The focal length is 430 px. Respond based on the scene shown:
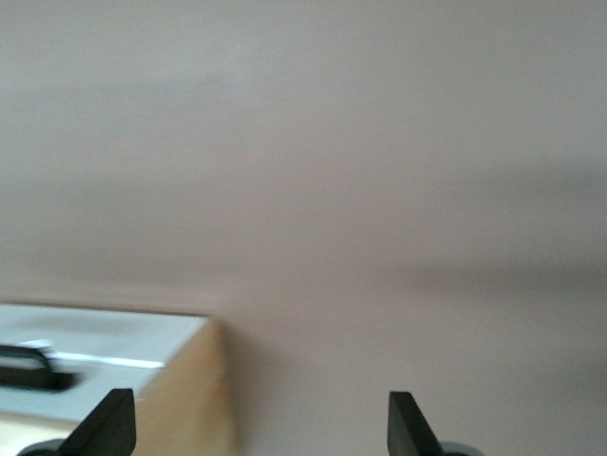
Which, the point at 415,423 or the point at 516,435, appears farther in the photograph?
the point at 516,435

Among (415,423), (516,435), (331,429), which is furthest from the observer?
(331,429)

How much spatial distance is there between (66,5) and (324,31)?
0.27 metres

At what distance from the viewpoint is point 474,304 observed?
0.43m

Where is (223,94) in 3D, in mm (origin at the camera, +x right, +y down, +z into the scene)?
(-79, -131, 427)

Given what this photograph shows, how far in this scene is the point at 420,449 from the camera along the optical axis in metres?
0.11

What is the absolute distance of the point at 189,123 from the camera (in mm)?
444

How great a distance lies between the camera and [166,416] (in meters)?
0.40

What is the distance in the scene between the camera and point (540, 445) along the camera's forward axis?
0.45m

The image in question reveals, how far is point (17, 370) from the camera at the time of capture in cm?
38.2

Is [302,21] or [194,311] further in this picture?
[194,311]

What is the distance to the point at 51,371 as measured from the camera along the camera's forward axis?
14.75 inches

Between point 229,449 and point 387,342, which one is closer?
point 387,342

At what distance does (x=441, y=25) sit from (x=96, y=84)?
0.35 metres

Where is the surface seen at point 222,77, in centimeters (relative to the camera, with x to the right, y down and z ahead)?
(-7.9, -14.6, 42.3)

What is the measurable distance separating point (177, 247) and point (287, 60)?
0.23 metres

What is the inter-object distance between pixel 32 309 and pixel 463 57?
573mm

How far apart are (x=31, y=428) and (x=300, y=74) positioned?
37.9 centimetres

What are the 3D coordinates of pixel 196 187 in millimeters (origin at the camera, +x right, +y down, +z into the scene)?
(-114, -43, 462)

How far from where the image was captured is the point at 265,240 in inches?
18.16

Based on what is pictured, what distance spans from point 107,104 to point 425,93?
327 millimetres

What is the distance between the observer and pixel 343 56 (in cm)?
39.2

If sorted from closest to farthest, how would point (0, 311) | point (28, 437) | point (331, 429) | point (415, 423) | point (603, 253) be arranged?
1. point (415, 423)
2. point (28, 437)
3. point (603, 253)
4. point (331, 429)
5. point (0, 311)
